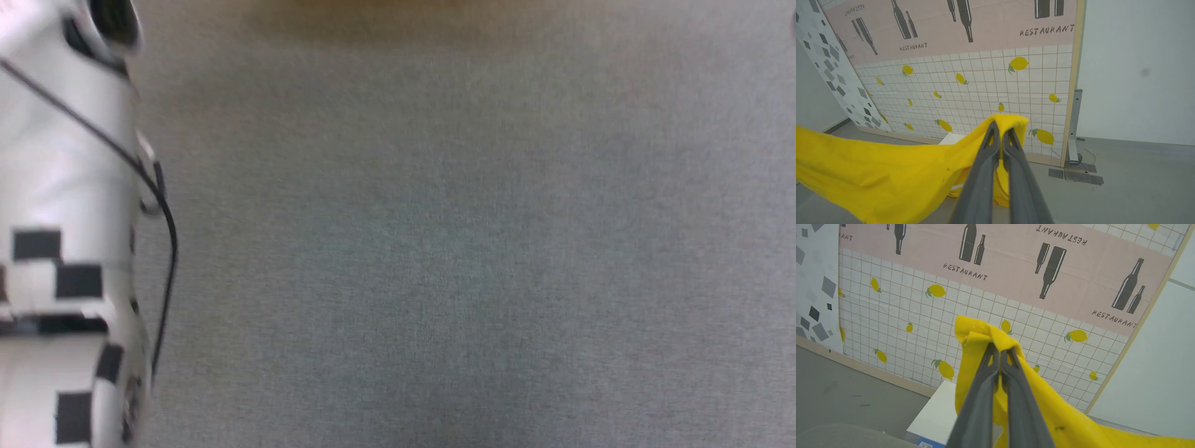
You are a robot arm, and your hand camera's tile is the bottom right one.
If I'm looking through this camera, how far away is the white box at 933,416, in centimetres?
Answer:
Roughly 61.3 cm
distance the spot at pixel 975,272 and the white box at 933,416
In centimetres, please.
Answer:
Roughly 56.3 cm
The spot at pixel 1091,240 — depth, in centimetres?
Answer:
Roughly 53.4 cm
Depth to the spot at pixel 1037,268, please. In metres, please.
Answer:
Roughly 0.582 m
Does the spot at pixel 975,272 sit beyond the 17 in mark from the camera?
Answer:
Yes
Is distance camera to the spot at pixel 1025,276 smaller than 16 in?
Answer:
No
